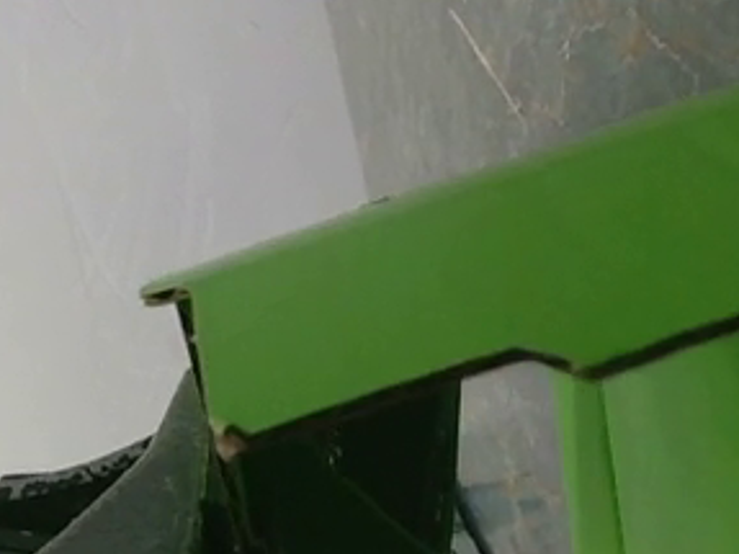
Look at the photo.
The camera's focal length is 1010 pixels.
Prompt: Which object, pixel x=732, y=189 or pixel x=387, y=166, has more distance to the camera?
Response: pixel x=387, y=166

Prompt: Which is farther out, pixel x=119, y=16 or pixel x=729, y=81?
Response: pixel x=119, y=16

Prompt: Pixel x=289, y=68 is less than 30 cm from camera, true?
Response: no

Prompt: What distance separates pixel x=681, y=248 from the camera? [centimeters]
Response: 9.5 cm

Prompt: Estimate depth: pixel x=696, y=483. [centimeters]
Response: 18.9 cm

